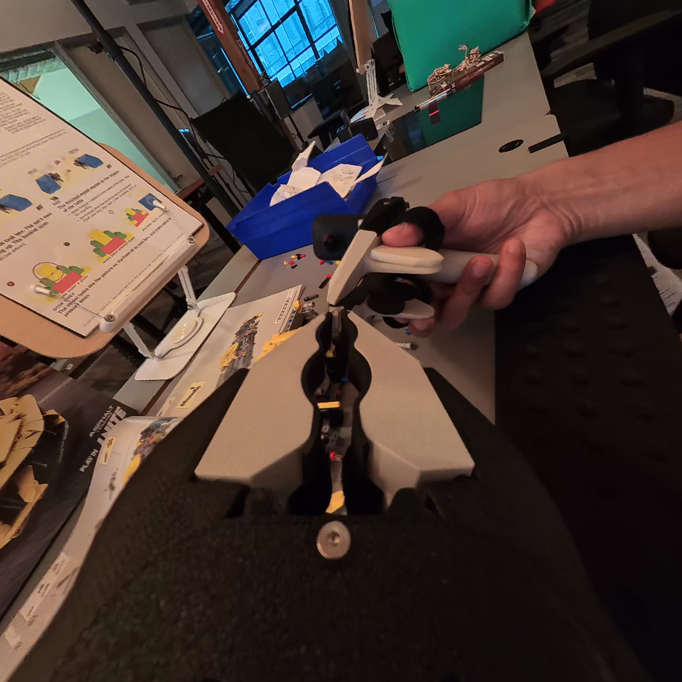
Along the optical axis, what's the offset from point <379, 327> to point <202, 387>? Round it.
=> ~9 centimeters.
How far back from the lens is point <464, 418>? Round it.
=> ~8 centimeters.
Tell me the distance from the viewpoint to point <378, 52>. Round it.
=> ~315 centimeters.
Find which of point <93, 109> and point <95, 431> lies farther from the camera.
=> Point <93, 109>.
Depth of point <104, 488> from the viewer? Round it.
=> ~34 centimeters.
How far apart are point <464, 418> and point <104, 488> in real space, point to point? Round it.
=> ~44 centimeters.
